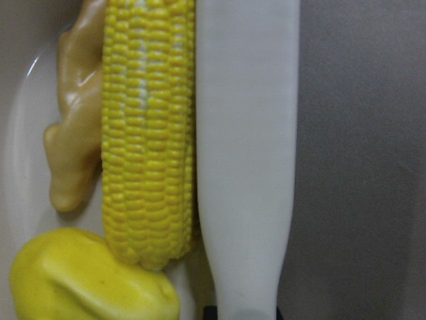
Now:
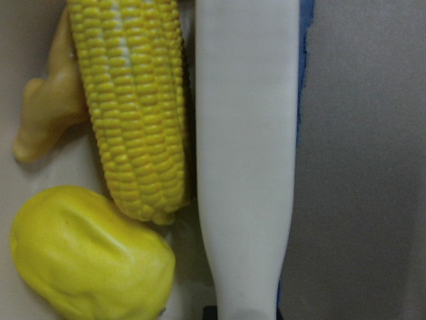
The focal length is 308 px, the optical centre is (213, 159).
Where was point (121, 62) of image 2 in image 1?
moved
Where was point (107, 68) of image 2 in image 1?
moved
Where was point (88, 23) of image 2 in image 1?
moved
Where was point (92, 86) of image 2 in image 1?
moved
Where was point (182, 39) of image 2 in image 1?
hidden
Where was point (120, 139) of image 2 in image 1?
moved
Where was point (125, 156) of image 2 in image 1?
moved
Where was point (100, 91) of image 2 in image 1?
moved
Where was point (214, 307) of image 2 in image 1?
on the gripper
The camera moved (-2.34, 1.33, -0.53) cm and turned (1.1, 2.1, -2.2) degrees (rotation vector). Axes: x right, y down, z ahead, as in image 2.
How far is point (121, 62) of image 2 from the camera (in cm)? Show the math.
Same point in image 1: it moved, so can't triangulate
Depth by eye ~ 13.1 cm
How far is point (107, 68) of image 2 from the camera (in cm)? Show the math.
Same point in image 1: it moved, so can't triangulate
Depth by eye ~ 13.2 cm
